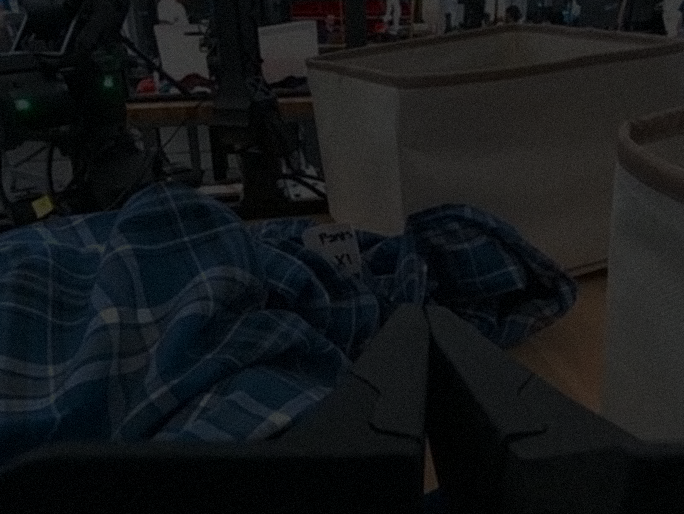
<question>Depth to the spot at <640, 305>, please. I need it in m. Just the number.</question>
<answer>0.207</answer>
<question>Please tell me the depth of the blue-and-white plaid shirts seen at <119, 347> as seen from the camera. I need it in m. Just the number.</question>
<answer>0.199</answer>
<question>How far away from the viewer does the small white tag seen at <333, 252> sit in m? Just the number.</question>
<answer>0.345</answer>
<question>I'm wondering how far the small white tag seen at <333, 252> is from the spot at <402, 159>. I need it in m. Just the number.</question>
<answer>0.140</answer>
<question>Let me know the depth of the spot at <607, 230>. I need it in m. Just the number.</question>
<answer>0.536</answer>
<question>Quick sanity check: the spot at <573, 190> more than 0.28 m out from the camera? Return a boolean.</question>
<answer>True</answer>
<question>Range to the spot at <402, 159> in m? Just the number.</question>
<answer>0.448</answer>
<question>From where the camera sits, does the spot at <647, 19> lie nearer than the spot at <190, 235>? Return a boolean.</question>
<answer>False</answer>
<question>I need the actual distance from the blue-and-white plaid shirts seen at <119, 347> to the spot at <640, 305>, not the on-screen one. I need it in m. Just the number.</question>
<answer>0.196</answer>
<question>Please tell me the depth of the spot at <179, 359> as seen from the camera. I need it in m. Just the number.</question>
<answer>0.202</answer>
